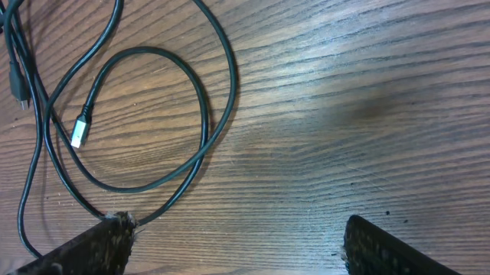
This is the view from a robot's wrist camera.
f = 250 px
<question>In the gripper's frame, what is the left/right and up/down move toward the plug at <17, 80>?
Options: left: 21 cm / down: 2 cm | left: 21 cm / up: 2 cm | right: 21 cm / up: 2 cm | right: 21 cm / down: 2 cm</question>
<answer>left: 21 cm / up: 2 cm</answer>
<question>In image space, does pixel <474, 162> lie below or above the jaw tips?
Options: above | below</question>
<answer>above</answer>
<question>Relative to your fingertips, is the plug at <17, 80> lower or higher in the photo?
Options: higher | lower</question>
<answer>higher</answer>
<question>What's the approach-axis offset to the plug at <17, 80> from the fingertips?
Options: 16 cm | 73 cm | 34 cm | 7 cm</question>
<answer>16 cm</answer>
